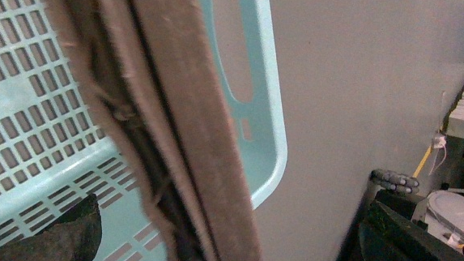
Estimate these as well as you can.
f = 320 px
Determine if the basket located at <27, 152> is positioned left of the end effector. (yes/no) Yes
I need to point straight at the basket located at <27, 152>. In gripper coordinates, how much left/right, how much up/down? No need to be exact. Left: 7 in, down: 4 in
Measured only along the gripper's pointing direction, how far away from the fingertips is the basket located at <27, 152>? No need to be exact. About 7 in
